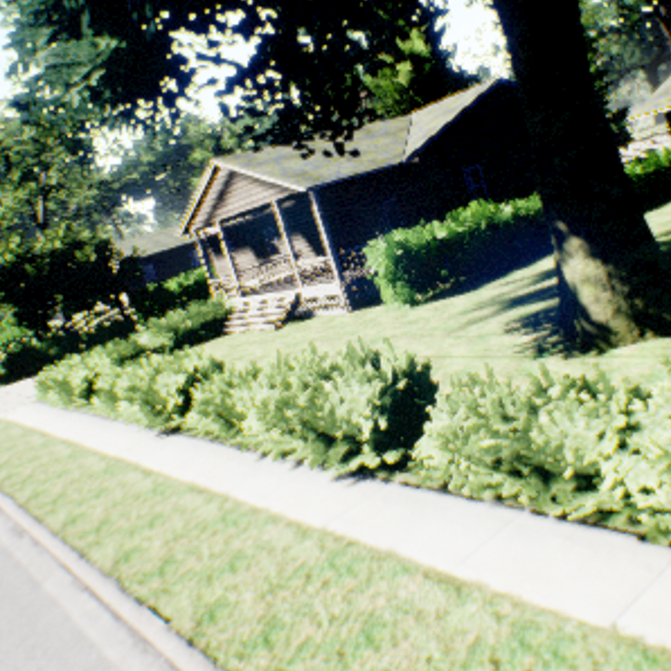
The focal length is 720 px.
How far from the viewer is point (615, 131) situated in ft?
206

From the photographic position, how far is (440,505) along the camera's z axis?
840 cm

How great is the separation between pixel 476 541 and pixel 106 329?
36665mm

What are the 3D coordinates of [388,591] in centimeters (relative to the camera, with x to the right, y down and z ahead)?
(52, 231, 708)

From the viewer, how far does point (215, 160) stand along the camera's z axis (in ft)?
89.6

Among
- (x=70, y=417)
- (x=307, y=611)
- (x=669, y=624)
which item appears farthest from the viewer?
(x=70, y=417)

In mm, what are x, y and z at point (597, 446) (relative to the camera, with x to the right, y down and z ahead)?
(2597, 1050, 7132)

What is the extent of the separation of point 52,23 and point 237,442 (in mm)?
8659

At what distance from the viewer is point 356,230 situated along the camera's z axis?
102 ft

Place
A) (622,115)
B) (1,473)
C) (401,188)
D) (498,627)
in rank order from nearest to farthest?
1. (498,627)
2. (1,473)
3. (401,188)
4. (622,115)

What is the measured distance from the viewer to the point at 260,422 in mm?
12550

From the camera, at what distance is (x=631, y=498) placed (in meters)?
6.25

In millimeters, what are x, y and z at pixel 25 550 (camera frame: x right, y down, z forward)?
(-4703, 3182, 12057)

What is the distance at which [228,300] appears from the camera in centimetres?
3092

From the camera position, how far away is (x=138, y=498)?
12292mm

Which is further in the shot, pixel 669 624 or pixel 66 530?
pixel 66 530

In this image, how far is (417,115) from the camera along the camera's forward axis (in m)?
31.6

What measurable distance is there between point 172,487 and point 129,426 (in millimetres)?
6087

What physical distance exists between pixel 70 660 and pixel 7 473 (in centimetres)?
1006

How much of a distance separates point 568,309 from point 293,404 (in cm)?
536

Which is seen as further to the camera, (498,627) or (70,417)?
(70,417)

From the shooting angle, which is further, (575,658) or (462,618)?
(462,618)

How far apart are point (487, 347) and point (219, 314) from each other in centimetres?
1751
